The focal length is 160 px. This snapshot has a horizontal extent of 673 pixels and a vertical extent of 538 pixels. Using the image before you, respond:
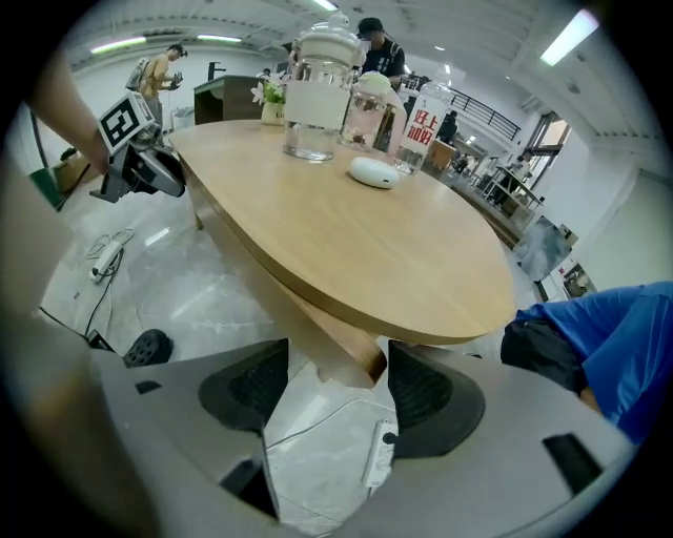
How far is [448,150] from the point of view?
6.408 ft

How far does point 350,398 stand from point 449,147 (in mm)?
3313

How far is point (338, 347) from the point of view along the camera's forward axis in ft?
0.25

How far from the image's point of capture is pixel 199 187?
0.11 metres

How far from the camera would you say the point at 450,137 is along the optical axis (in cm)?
218.9

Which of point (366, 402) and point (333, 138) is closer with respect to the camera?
point (333, 138)

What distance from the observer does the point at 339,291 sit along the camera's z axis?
0.07 m

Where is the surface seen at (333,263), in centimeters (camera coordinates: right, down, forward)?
(-0.1, -0.1, 8.1)

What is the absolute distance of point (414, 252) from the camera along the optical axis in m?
0.10

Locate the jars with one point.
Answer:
(315,100)

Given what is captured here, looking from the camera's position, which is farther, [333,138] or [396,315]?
[333,138]

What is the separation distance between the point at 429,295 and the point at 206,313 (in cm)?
60.0

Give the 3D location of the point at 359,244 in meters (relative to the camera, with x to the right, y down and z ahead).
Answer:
(0.014, -0.013, 0.095)

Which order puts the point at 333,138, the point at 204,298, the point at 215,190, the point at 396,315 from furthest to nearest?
the point at 204,298, the point at 333,138, the point at 215,190, the point at 396,315

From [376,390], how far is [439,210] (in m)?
0.50

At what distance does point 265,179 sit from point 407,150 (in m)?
0.28

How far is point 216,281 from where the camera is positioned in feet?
1.64

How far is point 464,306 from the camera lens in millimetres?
83
